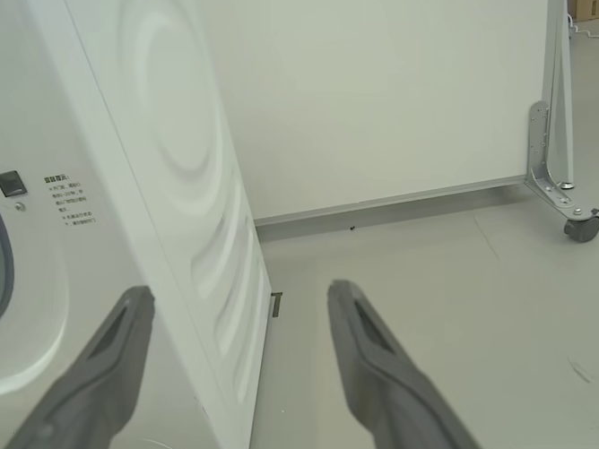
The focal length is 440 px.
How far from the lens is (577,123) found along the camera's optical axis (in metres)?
1.60

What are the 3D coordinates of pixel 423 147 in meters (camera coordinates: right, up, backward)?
(0.282, 0.174, -1.087)

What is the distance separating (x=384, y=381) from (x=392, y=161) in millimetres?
1050

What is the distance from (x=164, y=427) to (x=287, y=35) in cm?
80.0

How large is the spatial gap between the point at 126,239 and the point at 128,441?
0.31 metres

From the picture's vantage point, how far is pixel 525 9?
38.19 inches

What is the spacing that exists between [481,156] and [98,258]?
37.51 inches

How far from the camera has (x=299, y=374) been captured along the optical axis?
77.6 centimetres

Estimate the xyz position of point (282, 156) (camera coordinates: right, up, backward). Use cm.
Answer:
(-4.3, 16.1, -108.2)

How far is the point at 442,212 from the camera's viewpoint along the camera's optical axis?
4.018ft

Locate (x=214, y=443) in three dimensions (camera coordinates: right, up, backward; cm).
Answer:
(-10.4, -27.2, -51.8)

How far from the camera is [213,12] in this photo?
3.076 feet

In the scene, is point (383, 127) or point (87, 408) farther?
point (383, 127)

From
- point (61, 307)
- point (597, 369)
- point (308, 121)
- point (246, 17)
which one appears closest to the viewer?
point (61, 307)

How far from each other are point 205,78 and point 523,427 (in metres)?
0.69

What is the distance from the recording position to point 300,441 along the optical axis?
647 millimetres

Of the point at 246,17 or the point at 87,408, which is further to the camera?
the point at 246,17

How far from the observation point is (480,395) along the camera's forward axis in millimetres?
683

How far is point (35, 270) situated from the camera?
0.42 m

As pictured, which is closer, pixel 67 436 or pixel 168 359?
pixel 67 436

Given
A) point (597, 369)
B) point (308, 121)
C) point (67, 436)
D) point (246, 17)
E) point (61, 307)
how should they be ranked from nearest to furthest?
1. point (67, 436)
2. point (61, 307)
3. point (597, 369)
4. point (246, 17)
5. point (308, 121)

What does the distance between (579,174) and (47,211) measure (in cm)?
131.9

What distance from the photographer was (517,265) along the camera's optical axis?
3.161 ft
